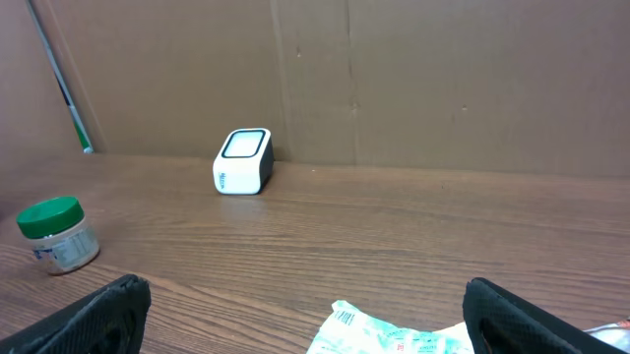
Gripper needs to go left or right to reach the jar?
left
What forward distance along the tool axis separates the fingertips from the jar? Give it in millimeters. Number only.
258
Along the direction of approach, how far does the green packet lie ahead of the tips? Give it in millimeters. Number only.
118
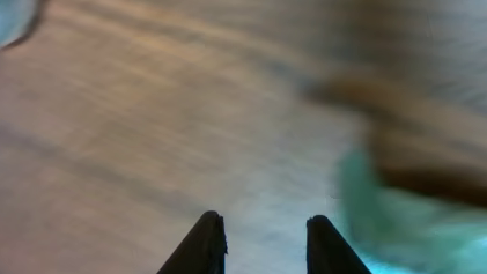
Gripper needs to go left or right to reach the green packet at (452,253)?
right
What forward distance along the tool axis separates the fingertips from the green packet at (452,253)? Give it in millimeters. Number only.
18
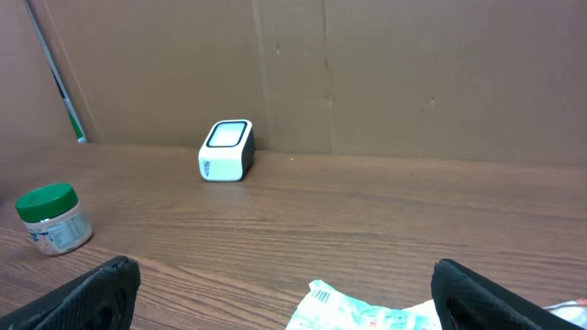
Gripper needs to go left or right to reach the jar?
left
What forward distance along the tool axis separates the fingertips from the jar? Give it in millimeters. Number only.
258
